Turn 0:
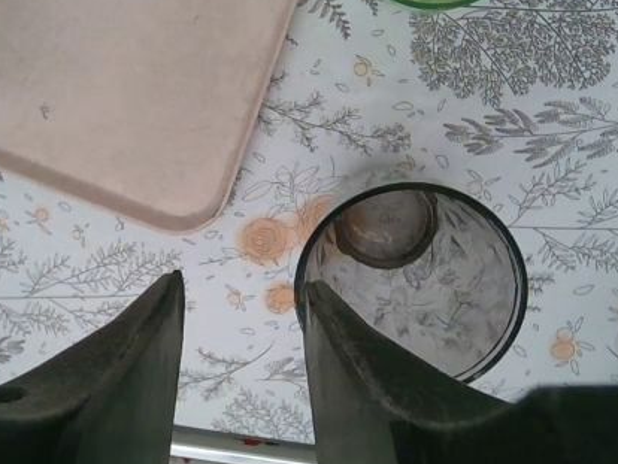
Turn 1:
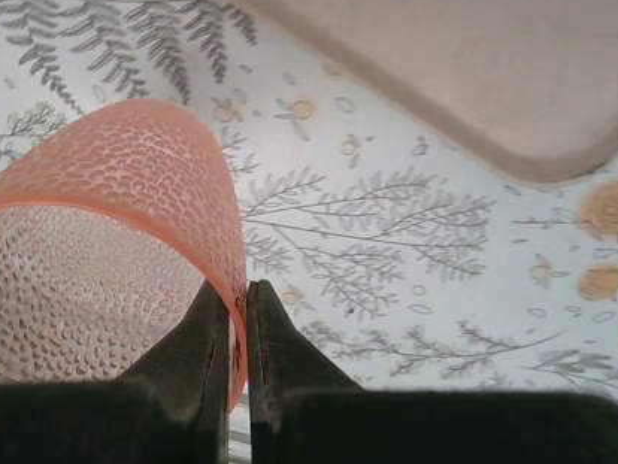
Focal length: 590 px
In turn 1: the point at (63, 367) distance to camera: 15.6 cm
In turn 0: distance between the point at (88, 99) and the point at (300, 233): 15.3 cm
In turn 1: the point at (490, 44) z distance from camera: 23.4 cm
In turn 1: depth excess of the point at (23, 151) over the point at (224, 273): 13.3 cm
